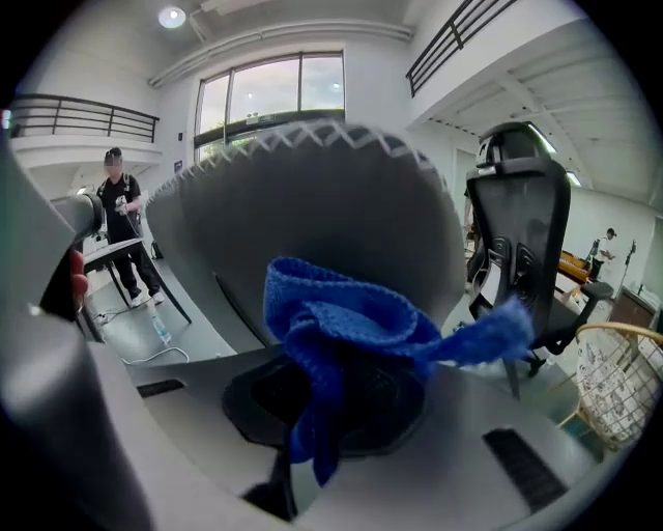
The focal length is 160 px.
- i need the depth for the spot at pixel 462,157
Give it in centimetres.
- Around 228.3 centimetres.
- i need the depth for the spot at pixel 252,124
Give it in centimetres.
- Around 230.9 centimetres.
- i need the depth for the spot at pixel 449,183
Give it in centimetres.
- Around 255.1 centimetres.
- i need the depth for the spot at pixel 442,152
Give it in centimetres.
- Around 229.5 centimetres.
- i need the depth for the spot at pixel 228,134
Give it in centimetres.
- Around 234.9 centimetres.
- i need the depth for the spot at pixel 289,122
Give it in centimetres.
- Around 234.2 centimetres.
